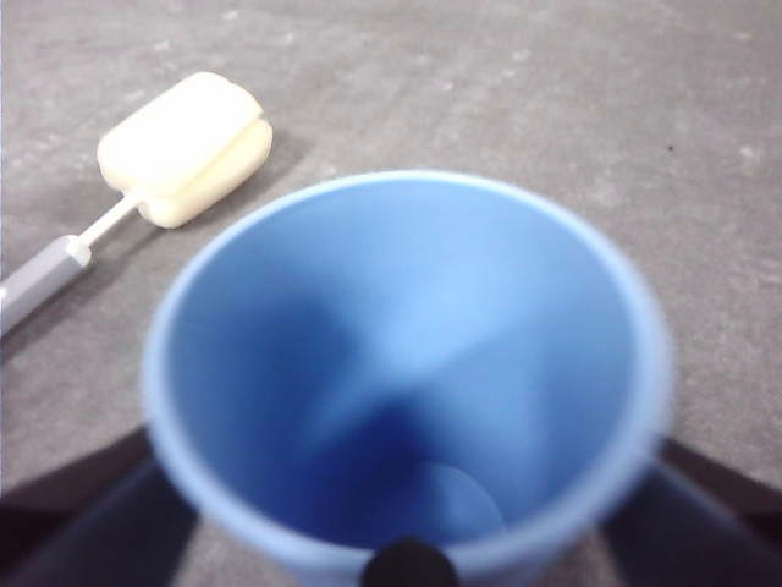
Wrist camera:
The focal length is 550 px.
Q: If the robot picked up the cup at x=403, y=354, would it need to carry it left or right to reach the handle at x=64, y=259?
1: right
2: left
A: 2
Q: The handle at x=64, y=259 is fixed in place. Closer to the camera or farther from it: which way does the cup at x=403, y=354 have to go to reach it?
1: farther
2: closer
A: 1
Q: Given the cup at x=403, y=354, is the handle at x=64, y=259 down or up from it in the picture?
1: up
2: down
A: 1
